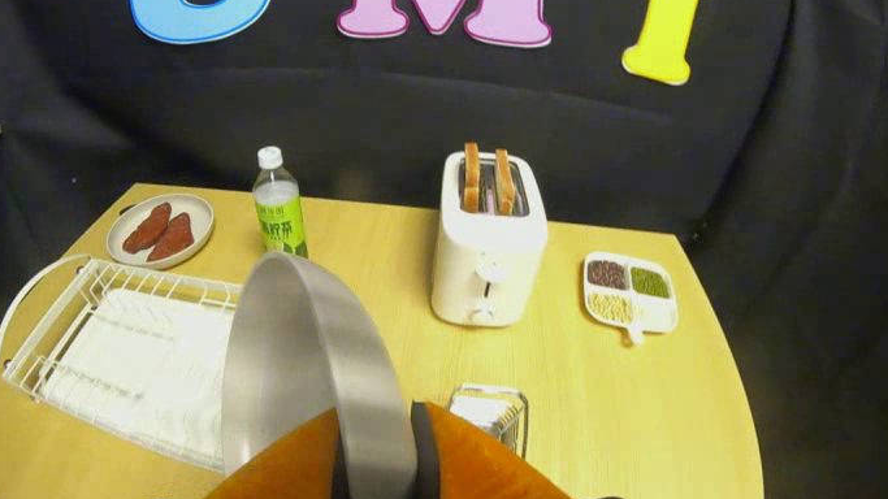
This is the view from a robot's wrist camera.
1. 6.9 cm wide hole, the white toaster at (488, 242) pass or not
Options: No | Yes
No
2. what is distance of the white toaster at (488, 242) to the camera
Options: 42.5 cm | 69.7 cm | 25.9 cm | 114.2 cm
42.5 cm
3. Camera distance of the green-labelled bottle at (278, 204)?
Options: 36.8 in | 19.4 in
19.4 in
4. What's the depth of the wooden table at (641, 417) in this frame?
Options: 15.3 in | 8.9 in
15.3 in
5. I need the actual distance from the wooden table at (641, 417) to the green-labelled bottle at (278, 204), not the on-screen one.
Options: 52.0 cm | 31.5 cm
52.0 cm
